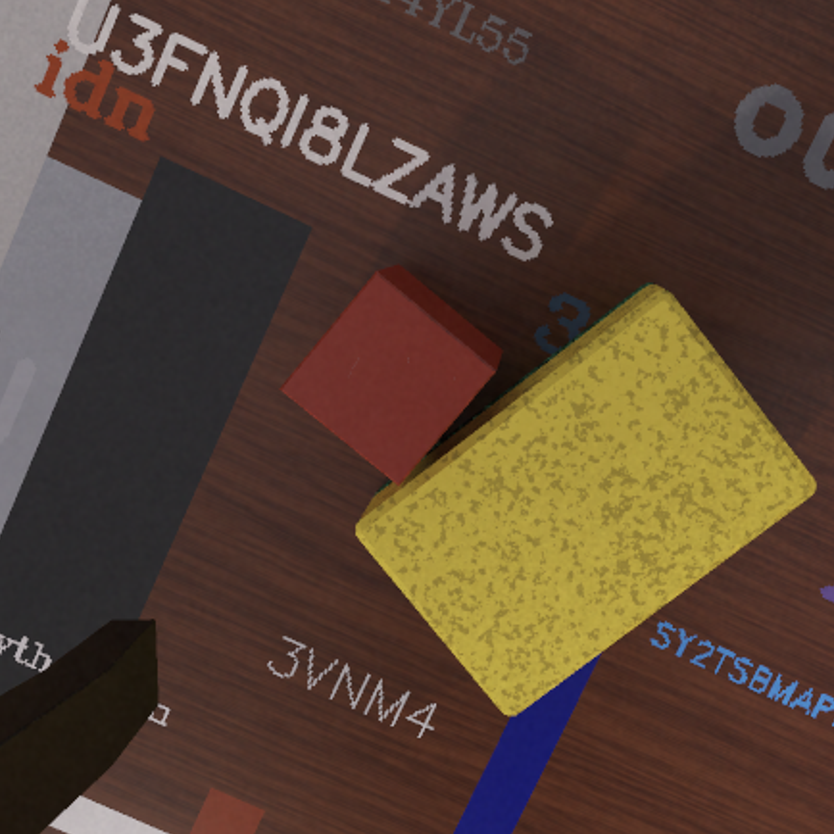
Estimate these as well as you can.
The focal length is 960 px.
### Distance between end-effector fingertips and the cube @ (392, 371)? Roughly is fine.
It measures 8 centimeters.

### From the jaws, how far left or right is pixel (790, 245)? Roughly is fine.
Roughly 7 centimeters right.

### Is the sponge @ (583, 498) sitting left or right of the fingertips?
Right, I think.

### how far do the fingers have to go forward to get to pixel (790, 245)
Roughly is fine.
Roughly 10 centimeters ahead of the tips.

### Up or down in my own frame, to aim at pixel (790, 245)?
Shift up, then it points at pixel (790, 245).

